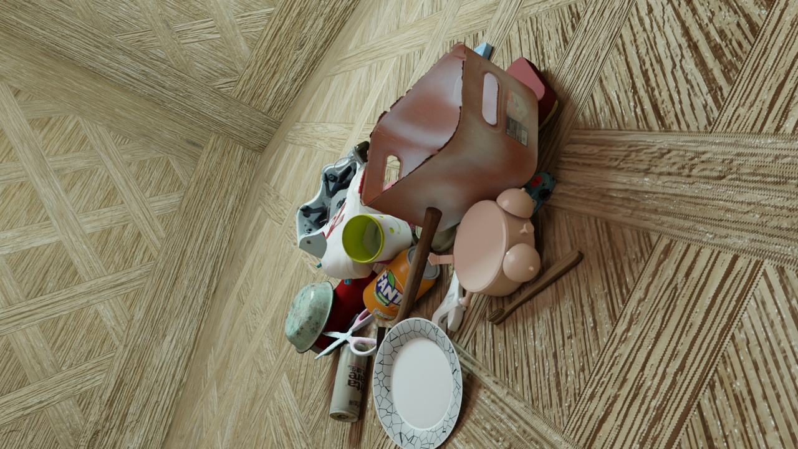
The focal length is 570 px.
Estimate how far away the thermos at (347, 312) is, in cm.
118.8
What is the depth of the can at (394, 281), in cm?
100.5
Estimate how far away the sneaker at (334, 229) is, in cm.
108.7
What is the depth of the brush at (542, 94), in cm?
92.8
